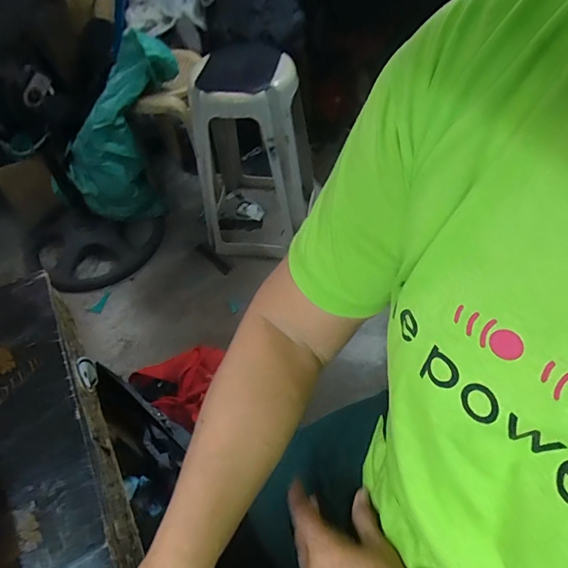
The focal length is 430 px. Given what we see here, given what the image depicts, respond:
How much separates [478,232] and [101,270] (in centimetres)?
144.6

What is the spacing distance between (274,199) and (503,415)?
139.1 cm

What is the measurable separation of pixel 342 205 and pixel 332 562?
0.858ft

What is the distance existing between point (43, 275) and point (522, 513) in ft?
1.643

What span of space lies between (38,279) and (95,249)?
105.8 centimetres

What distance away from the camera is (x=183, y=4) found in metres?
1.286

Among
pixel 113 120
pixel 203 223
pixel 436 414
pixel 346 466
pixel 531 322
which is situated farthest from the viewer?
pixel 203 223

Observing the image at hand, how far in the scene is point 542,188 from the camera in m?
0.185

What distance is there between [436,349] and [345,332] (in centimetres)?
13.6

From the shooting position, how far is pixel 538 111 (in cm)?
18.3

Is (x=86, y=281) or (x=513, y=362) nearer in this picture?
(x=513, y=362)

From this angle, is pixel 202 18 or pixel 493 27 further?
pixel 202 18

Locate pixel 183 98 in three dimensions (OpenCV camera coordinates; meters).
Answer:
(-0.310, -0.570, 1.307)

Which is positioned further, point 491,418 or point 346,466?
point 346,466

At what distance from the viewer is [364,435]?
17.72 inches

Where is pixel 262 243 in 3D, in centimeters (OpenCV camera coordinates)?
(-7.3, -13.6, 144.1)

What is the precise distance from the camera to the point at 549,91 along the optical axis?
0.591 ft

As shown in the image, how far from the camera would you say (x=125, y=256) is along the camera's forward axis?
4.893 feet

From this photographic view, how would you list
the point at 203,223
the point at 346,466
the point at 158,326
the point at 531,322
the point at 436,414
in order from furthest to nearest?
the point at 203,223 > the point at 158,326 > the point at 346,466 > the point at 436,414 > the point at 531,322

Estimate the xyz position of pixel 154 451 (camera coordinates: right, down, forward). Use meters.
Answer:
(-0.230, 0.299, 0.759)

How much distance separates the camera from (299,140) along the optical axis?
124.4 cm

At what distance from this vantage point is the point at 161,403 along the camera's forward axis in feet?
3.163

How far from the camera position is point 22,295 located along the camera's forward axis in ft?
1.566
